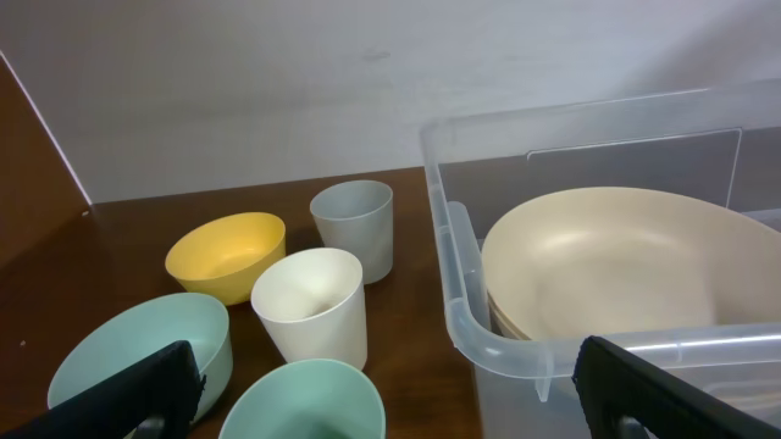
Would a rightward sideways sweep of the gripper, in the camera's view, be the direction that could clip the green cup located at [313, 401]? No.
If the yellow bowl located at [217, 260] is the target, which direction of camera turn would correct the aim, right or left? Left.
